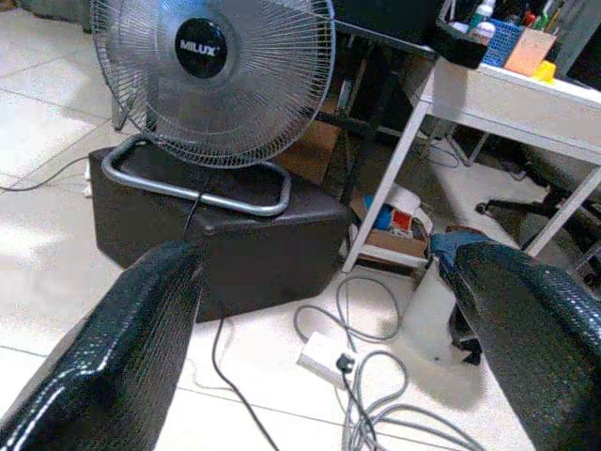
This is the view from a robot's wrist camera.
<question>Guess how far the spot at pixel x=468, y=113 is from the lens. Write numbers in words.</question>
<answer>Ninety-four centimetres.</answer>
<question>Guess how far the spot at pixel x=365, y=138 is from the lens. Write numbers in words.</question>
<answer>One hundred one centimetres.</answer>
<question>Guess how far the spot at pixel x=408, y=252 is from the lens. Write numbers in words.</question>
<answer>One hundred nineteen centimetres.</answer>
